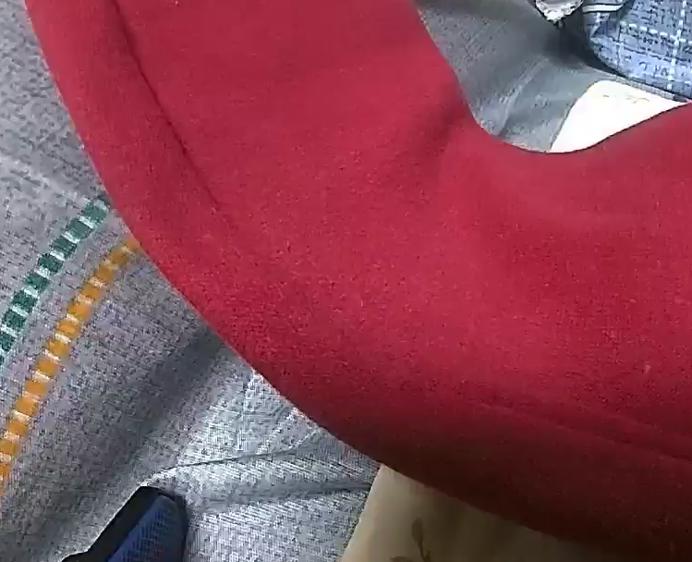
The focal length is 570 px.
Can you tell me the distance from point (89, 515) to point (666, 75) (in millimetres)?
317

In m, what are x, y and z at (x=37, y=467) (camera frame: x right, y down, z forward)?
(-0.058, 0.033, 0.093)

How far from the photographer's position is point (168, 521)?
0.097 meters

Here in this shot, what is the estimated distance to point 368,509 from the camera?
3.93 inches

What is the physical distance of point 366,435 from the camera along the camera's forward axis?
95mm

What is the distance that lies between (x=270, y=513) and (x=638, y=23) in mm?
316

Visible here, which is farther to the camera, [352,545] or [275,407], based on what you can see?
[275,407]

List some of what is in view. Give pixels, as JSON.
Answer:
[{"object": "dark red fleece garment", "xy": [502, 290]}]

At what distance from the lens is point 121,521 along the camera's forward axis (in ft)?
0.303

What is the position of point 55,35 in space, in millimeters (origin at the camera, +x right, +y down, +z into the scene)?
(-60, -50, 99)

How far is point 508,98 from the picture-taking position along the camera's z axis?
0.228 metres

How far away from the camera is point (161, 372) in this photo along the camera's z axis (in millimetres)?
114

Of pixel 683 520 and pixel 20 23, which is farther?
pixel 20 23

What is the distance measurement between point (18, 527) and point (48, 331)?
37mm

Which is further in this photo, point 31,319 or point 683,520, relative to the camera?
point 31,319

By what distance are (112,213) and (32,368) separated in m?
0.034

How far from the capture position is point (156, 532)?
0.307 feet

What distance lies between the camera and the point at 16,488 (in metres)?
0.089
